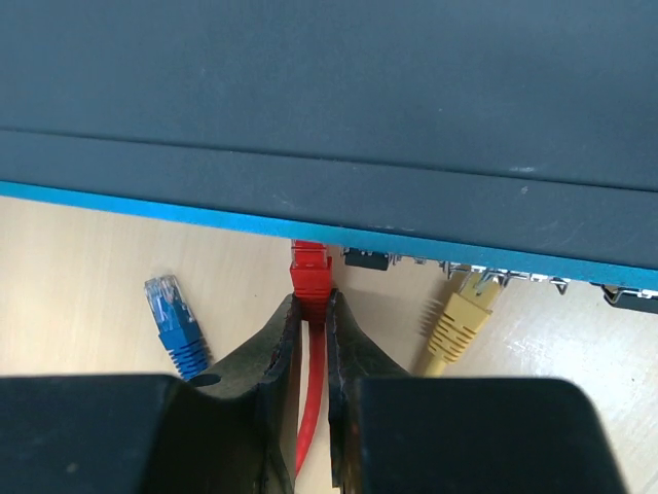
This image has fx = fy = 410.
the spot at pixel column 72, row 64 distance from viewpoint: 10.1 centimetres
distance camera to the spot at pixel column 73, row 216: 16.8 centimetres
measured depth of the spot at pixel column 49, row 324: 18.8 centimetres
measured depth of the spot at pixel column 599, row 276: 8.5 centimetres
camera depth of the spot at pixel column 130, row 240: 16.4 centimetres
distance between the spot at pixel column 130, row 240 and the spot at pixel column 472, row 102: 14.0 centimetres
point-to-point distance the spot at pixel column 49, row 324–the spot at pixel column 73, row 216: 5.8 centimetres
